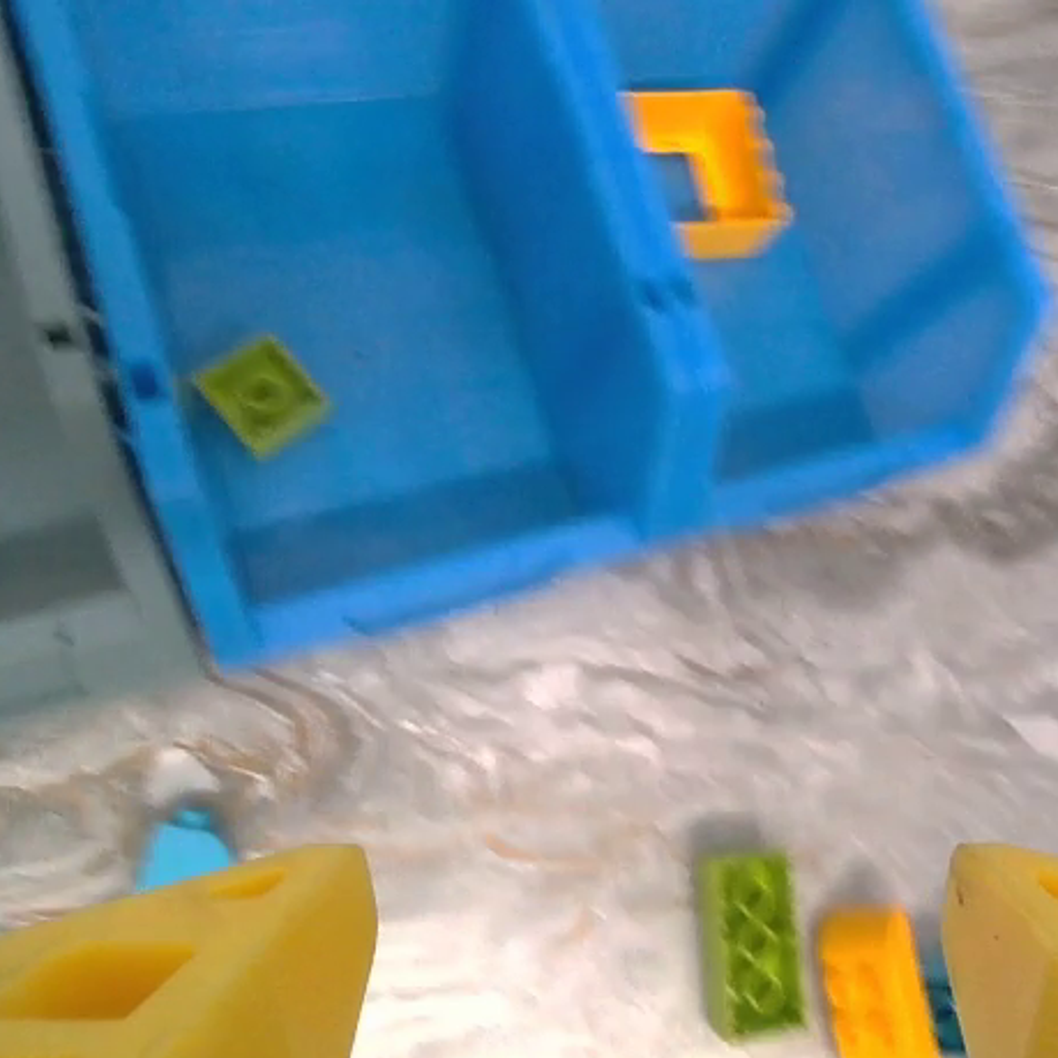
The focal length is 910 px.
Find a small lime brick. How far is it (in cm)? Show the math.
Pixel: (261, 393)
Opposite edges: (231, 353), (296, 437)
Apparent size = √((296 − 231)² + (437 − 353)²) = 106 px
Physical size ≈ 3.6 cm
Depth = focal length × physical size ÷ apparent size = 910 × 3.6 ÷ 106 = 30.9 cm
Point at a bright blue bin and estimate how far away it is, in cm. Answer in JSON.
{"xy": [406, 190], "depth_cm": 37.4}
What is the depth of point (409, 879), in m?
0.32
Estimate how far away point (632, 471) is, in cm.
30.9
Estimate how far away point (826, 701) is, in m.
0.39
